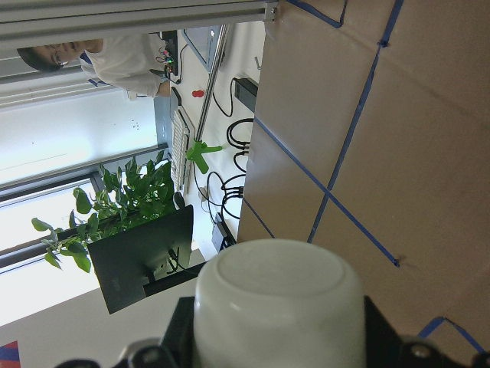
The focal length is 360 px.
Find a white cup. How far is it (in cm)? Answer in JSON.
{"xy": [279, 303], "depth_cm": 10.2}
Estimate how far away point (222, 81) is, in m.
0.976
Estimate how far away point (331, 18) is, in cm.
48.4
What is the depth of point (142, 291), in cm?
127.4
